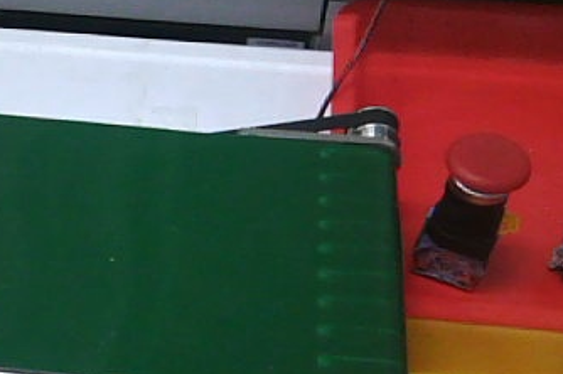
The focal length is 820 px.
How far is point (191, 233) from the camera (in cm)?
36.8
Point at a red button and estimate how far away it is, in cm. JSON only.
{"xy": [486, 160], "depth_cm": 37.9}
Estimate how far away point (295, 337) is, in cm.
33.3
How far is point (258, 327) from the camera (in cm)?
33.7
